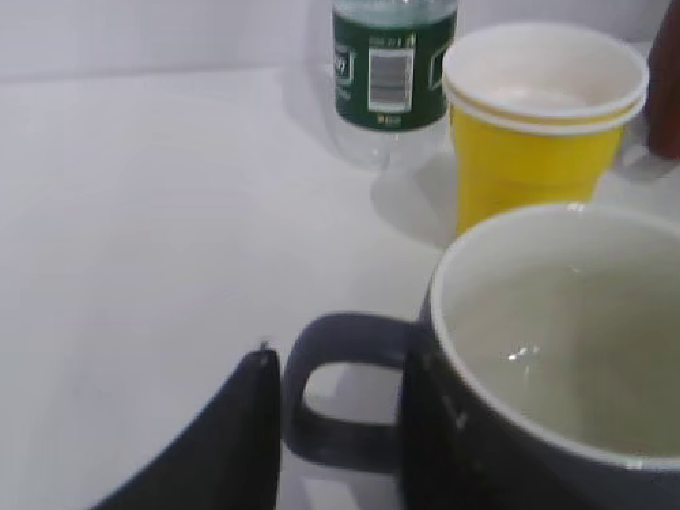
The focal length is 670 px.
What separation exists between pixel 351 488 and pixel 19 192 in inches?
8.90

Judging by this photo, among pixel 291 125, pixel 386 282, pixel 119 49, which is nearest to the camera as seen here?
pixel 386 282

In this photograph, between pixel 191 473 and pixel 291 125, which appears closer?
pixel 191 473

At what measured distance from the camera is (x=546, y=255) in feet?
0.617

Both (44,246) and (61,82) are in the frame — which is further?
(61,82)

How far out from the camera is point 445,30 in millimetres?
297

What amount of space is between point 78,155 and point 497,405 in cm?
29.1

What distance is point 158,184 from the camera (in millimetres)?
331

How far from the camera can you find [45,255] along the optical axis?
29.1 centimetres

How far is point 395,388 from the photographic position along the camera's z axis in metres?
0.234

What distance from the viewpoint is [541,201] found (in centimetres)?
24.6

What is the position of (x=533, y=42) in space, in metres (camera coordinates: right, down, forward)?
(0.078, -0.086, 0.270)

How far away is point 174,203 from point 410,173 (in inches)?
4.61

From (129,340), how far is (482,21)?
0.312 m

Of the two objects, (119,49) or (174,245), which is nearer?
(174,245)

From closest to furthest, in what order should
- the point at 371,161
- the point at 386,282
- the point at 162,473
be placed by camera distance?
the point at 162,473, the point at 386,282, the point at 371,161

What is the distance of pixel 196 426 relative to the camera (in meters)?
0.090

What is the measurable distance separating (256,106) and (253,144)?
0.142ft

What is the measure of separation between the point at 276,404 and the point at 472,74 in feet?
0.631

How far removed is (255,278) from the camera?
0.278 m

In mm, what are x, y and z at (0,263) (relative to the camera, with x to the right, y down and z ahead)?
(-146, 3, 287)

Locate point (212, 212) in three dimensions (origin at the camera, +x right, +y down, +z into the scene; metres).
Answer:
(-0.060, -0.020, 0.313)

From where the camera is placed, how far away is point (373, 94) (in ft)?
1.008
